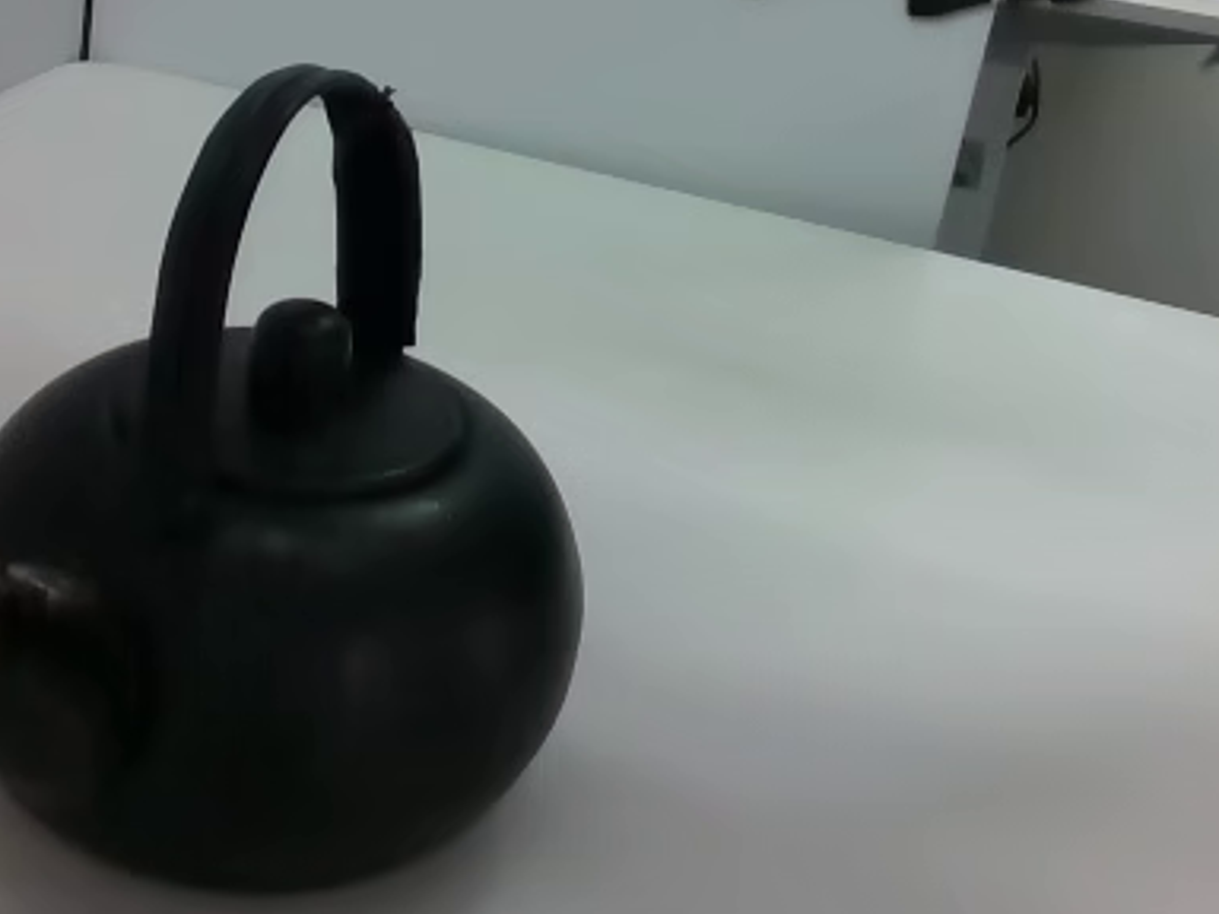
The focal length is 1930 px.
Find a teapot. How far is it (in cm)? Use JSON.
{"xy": [242, 623], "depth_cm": 35.6}
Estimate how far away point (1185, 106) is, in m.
2.363
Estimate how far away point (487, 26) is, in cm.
86.4
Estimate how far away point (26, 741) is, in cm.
33.9
